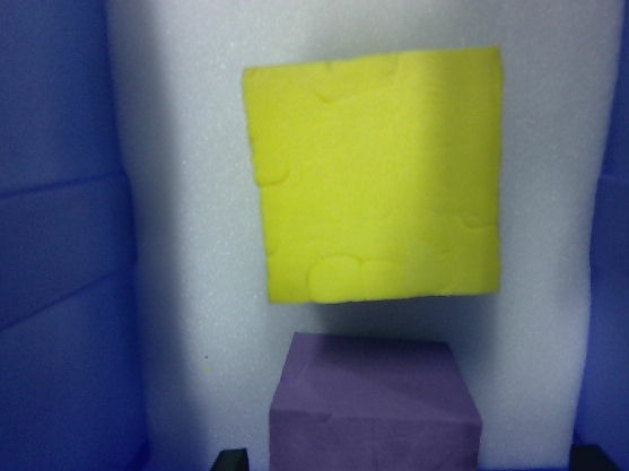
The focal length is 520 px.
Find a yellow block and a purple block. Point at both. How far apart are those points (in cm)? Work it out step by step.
Yellow block: pixel (378, 174), depth ≈ 12.6 cm
Purple block: pixel (374, 439), depth ≈ 14.7 cm
Gap across the image ≈ 7.1 cm
Depth gap = 14.7 - 12.6 = 2.1 cm
Total distance = √(gap across the image² + depth gap²) = √(7.1² + 2.1²) = 7.4 cm
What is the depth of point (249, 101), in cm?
12.2
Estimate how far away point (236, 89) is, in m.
0.179
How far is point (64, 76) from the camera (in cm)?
15.3
